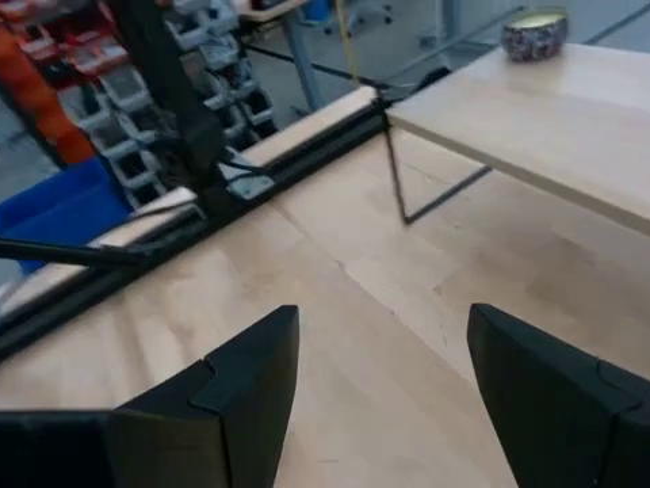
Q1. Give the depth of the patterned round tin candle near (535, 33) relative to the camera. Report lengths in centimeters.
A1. 40.9 centimeters.

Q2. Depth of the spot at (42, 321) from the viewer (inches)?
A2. 22.6 inches.

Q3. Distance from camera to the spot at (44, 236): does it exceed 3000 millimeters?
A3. No.

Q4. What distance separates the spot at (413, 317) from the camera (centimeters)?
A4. 42.8 centimeters.

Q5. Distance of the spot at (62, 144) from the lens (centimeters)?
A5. 228.4 centimeters.

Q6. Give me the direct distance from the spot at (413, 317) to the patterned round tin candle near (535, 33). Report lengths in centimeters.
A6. 29.7 centimeters.

